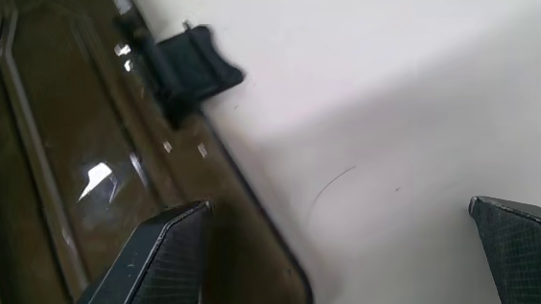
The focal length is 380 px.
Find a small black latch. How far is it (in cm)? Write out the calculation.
Position in the image: (182, 70)
Endpoints: (142, 76), (209, 29)
Span in pixels = sqrt((209 - 142)^2 + (76 - 29)^2) = 82 px
True span: about 2.9 cm
Distance from the camera = focal length * true span / span in pixels = 380 * 2.9 / 82 = 13.4 cm
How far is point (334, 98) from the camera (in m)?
0.12
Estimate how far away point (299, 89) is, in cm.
12.1
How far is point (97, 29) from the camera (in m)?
0.14
